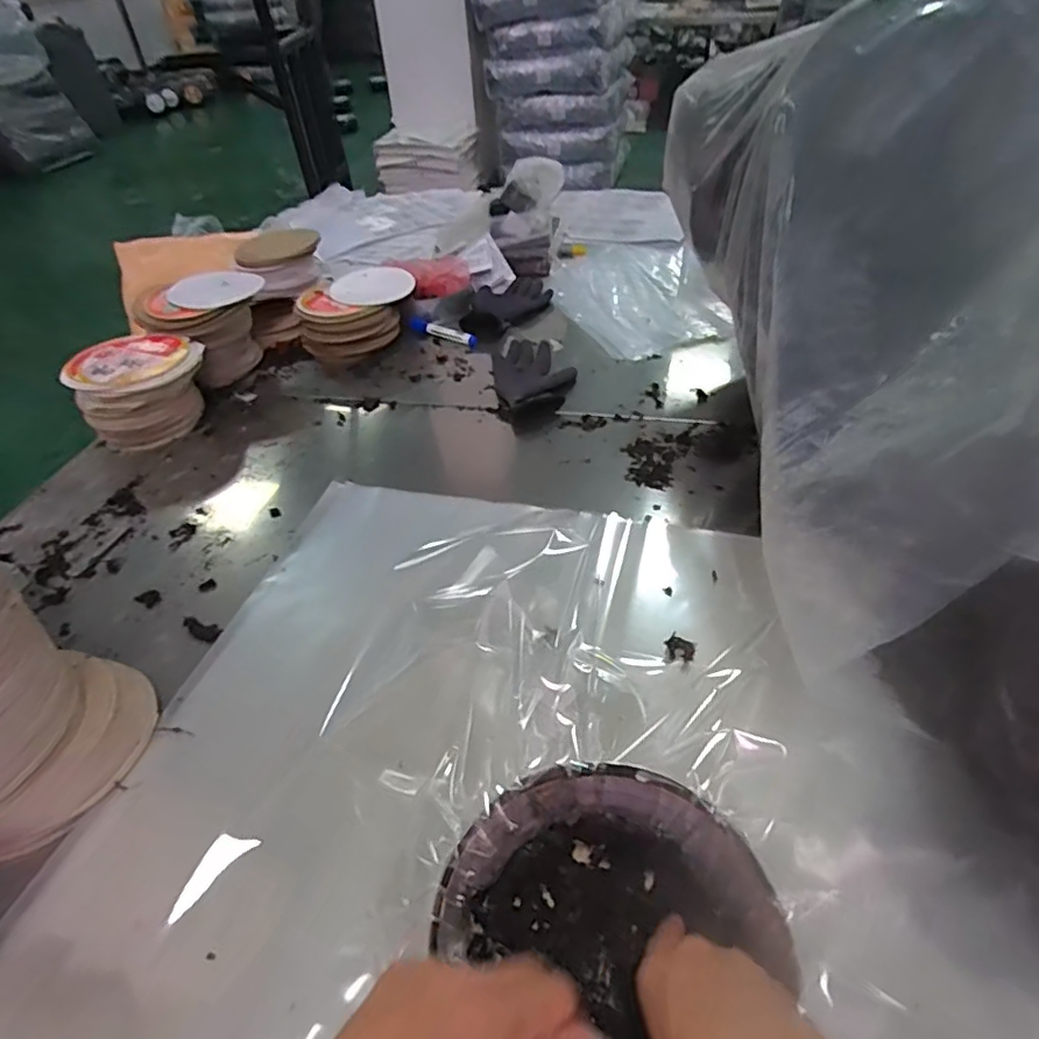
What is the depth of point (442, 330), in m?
1.07
